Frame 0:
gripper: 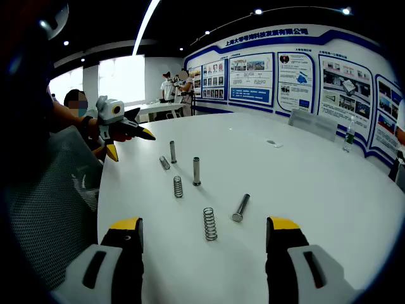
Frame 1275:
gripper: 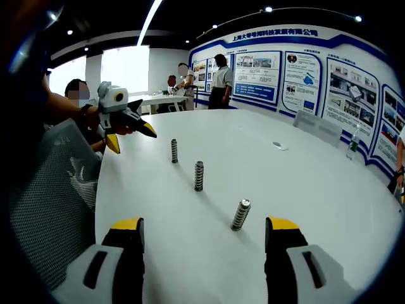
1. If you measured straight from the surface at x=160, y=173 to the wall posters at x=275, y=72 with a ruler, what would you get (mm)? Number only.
2413
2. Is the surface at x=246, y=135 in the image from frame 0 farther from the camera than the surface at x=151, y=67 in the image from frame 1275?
no
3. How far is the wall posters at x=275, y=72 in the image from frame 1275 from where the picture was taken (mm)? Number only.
1701
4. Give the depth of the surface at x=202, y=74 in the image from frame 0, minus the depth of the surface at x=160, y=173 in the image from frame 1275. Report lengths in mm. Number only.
3123
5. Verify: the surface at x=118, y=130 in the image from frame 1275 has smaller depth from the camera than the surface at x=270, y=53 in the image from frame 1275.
yes
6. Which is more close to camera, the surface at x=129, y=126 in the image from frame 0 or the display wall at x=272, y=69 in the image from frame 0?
surface at x=129, y=126 in the image from frame 0
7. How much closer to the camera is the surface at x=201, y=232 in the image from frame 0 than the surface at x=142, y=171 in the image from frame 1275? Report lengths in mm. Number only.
115
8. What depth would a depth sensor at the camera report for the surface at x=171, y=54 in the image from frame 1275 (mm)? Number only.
3542
